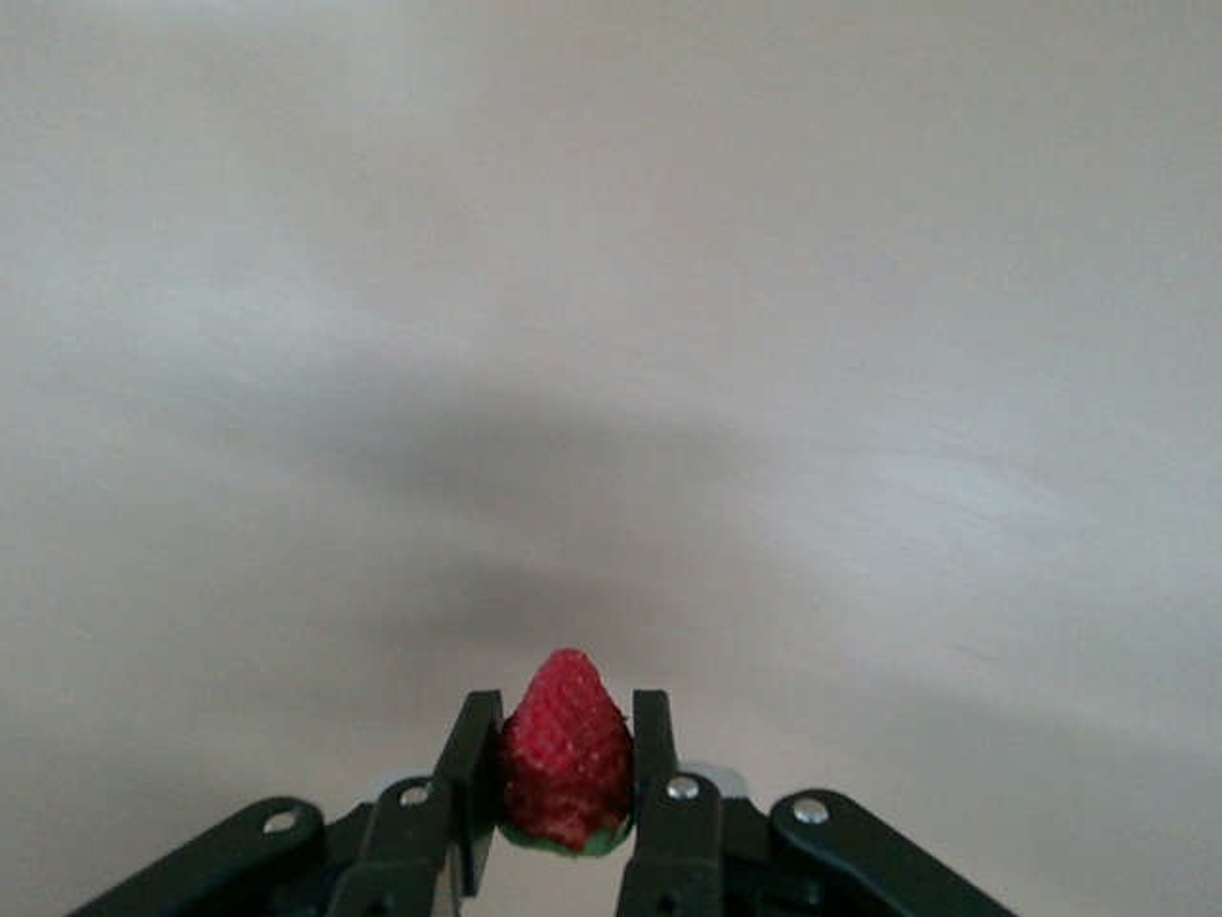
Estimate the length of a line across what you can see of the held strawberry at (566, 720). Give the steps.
Real size ≈ 3.8 cm
Edges: (566, 650), (566, 849)
Size in the image = 849 - 650 = 199 px
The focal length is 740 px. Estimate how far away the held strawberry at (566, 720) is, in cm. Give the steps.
Distance = focal length × real size / size in the image = 740 × 3.8 / 199 = 14.1 cm
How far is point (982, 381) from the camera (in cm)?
25.9
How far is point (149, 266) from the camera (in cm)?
30.2
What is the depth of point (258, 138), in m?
0.295
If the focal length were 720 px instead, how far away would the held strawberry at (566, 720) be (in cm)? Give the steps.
Distance = focal length × real size / size in the image = 720 × 3.8 / 199 = 13.7 cm
